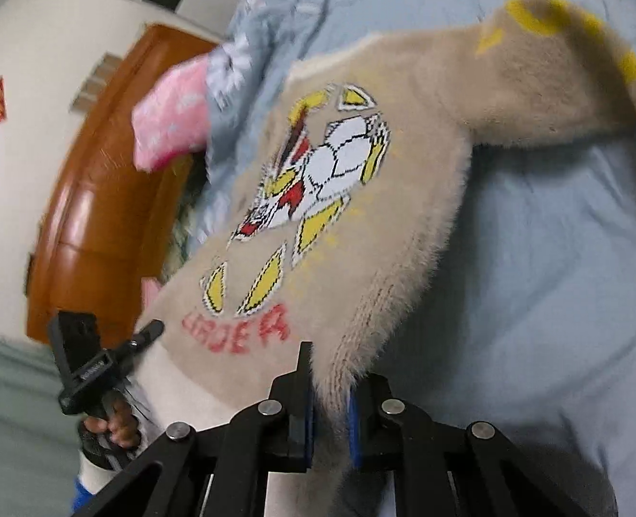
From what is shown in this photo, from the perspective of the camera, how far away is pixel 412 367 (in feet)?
0.755

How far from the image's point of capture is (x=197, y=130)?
67.8 cm

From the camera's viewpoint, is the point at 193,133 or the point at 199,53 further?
the point at 199,53

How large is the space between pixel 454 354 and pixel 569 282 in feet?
0.362

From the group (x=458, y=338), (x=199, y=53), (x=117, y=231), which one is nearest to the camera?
(x=458, y=338)

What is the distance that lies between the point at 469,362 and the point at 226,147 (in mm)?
688

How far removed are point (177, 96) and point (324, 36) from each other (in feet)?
1.372

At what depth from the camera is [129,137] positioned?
1059 millimetres

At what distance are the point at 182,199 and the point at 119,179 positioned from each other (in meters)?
0.317

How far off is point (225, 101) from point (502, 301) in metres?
0.675

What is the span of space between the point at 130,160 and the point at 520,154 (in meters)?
1.372

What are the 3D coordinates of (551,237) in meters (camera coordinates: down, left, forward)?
(-0.019, -0.182, 0.177)

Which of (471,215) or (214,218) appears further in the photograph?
(214,218)

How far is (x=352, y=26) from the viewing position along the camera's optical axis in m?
0.449

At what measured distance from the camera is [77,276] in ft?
3.020

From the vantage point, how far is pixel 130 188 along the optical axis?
1068 mm

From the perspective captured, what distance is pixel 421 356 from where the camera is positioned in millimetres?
228

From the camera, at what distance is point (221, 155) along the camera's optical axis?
69.9 centimetres

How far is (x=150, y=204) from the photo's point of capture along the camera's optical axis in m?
1.126

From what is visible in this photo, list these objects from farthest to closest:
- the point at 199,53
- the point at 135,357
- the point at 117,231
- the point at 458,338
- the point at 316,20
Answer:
1. the point at 199,53
2. the point at 117,231
3. the point at 316,20
4. the point at 135,357
5. the point at 458,338

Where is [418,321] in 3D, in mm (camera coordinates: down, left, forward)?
(53, -86, 238)

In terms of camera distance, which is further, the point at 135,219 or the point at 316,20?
the point at 135,219

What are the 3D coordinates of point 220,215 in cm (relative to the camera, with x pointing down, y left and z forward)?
(-10.9, 24.2, 69.7)
